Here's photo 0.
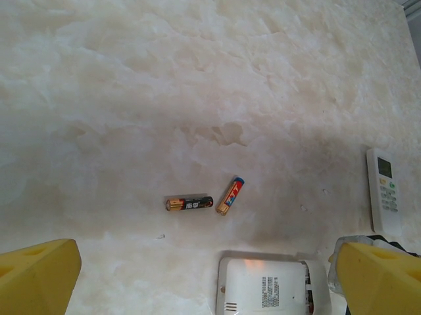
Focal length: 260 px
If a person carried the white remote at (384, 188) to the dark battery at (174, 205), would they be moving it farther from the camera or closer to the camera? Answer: closer
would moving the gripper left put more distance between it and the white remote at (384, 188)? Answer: yep
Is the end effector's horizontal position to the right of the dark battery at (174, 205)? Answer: yep
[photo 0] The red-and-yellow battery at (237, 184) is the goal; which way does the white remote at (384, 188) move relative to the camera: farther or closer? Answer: closer
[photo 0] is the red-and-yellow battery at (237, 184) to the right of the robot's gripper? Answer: yep
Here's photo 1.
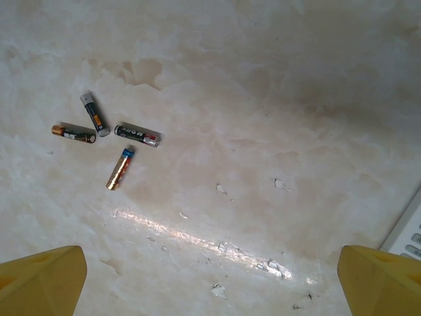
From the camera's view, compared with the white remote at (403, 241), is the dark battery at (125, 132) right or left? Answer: left
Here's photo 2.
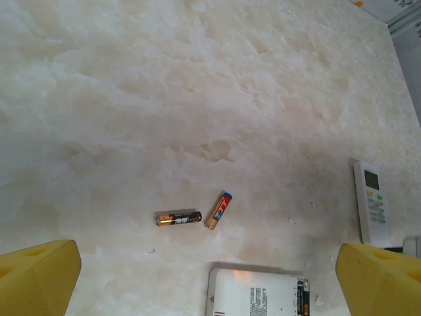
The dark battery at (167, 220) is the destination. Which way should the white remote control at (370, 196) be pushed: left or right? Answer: left
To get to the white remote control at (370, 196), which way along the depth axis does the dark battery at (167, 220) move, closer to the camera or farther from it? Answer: farther
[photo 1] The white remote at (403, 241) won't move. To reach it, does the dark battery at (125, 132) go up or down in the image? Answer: down
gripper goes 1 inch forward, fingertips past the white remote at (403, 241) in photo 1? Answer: nope
